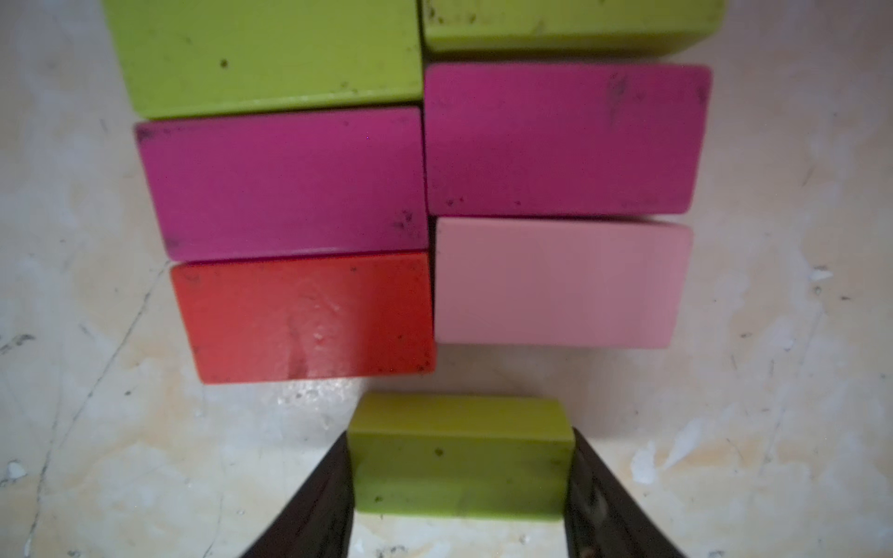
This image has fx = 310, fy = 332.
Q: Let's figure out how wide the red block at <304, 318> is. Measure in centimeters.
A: 3.0cm
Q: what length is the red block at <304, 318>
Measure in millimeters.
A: 61mm
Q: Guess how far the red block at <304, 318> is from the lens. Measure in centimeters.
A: 7.7cm
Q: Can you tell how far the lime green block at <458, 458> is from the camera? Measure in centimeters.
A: 8.5cm
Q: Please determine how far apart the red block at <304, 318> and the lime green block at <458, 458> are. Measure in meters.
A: 0.054m
